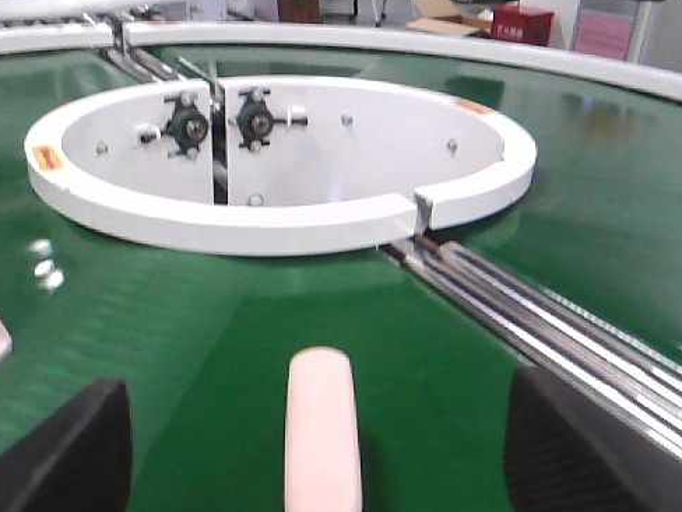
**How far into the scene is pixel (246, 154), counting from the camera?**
116.6 centimeters

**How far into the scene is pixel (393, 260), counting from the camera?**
68.1 centimeters

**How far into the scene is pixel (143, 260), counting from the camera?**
64.1 centimeters

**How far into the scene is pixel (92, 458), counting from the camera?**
10.0 centimeters

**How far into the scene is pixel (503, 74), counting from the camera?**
146.5 centimeters

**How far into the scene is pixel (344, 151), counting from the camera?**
117.9 centimeters

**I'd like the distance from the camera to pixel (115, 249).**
65.7 centimeters

